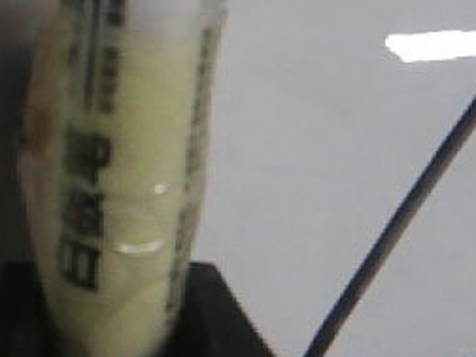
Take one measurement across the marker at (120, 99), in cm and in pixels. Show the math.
True size: about 2.0 cm
Opposite edges: (31, 89), (207, 110)
Size in the image = sqrt((207 - 31)^2 + (110 - 89)^2) = 177 px
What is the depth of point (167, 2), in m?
0.088
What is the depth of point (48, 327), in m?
0.097
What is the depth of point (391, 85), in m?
0.149
